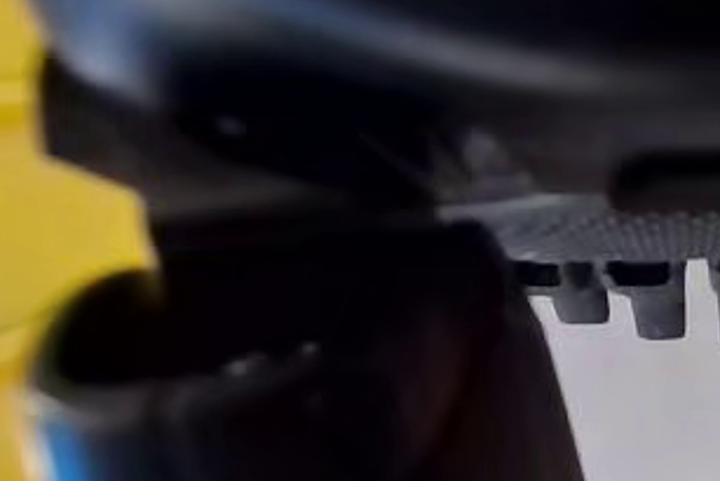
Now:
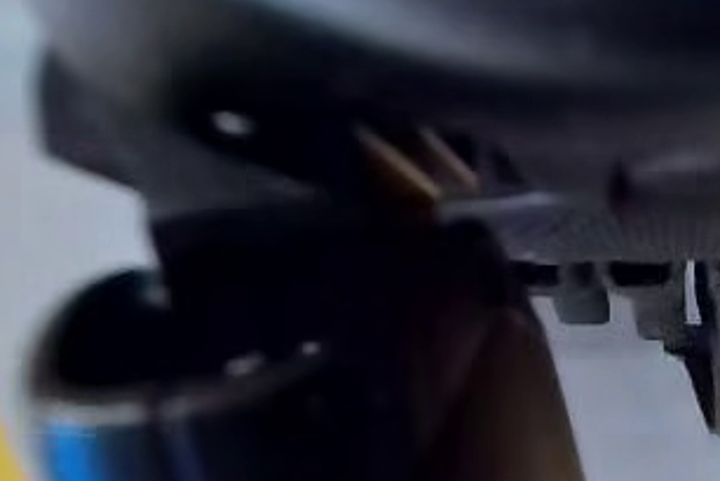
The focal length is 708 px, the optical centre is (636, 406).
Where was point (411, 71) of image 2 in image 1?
on the gripper
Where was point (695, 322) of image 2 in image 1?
on the gripper
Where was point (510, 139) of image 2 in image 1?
on the gripper
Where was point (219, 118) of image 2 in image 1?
on the gripper
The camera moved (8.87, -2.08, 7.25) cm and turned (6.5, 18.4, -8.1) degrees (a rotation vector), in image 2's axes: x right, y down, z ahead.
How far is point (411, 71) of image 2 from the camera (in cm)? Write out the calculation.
Same point in image 1: it moves with the camera, so can't triangulate
Depth by eye ≈ 5.0 cm
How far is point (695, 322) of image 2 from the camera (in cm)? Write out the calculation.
Same point in image 1: it moves with the camera, so can't triangulate
Depth by eye ≈ 13.6 cm
